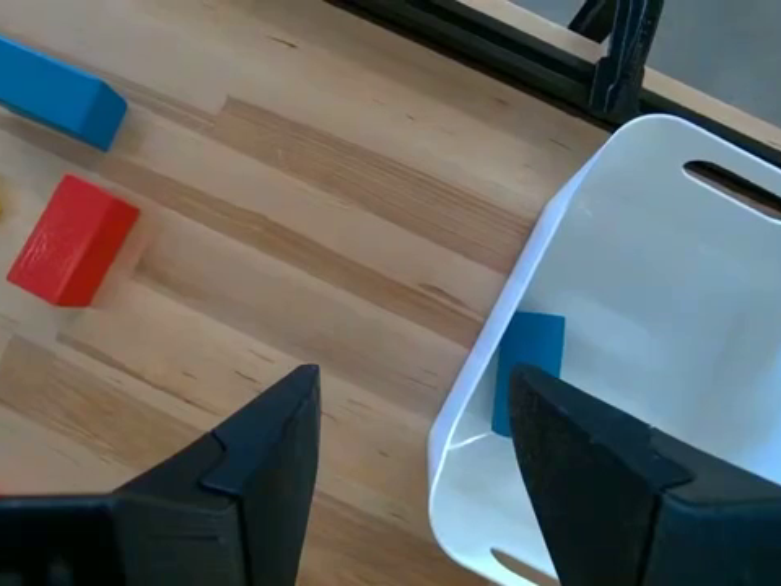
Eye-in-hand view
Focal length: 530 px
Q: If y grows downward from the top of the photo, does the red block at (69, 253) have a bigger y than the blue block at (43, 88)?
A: Yes
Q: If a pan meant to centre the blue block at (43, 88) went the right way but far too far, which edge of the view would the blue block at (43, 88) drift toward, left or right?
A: Right
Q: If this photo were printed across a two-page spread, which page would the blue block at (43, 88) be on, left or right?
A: Left
